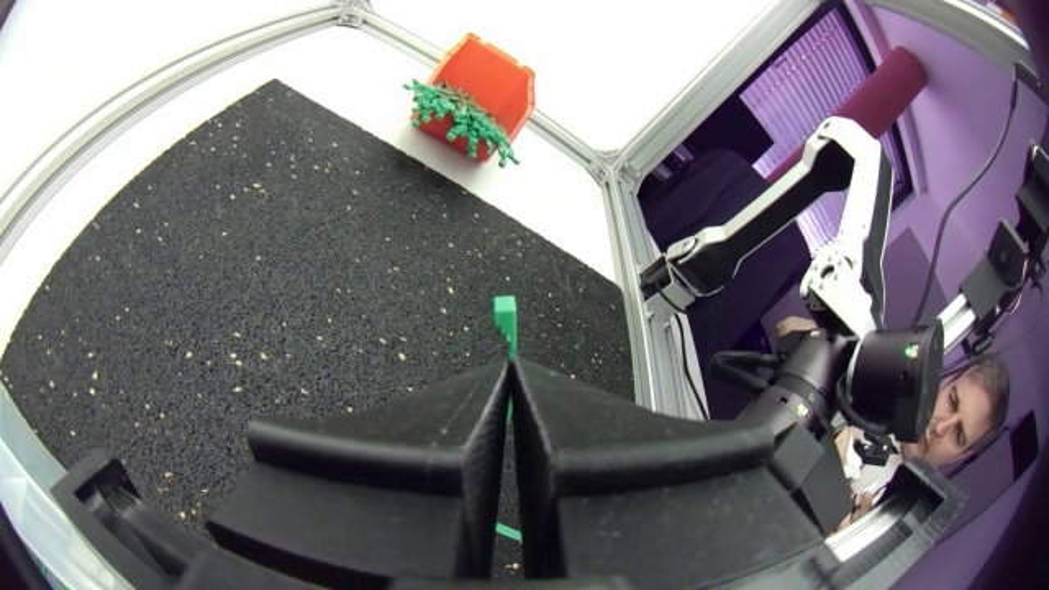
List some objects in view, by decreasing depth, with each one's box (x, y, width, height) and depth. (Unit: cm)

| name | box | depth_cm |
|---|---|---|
| red plastic bin | [420, 33, 114, 129] | 61.1 |
| green plant | [405, 80, 115, 87] | 39.7 |

